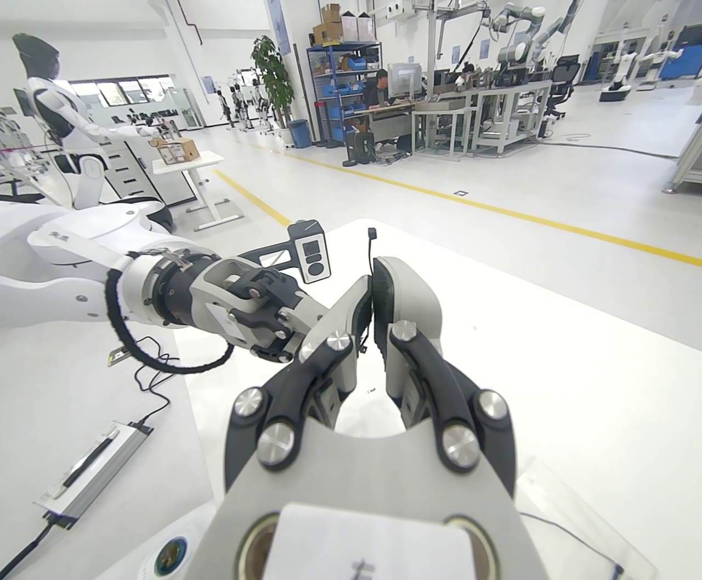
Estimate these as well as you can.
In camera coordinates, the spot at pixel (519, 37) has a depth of 3.0 m.
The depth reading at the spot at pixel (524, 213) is 2.1 m.
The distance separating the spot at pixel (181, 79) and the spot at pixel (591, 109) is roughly 8.5 m.
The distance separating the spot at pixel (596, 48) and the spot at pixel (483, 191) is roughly 4.7 m.
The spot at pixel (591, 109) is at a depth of 4.8 m.
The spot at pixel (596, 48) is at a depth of 4.4 m.
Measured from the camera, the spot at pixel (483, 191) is 2.6 m away.
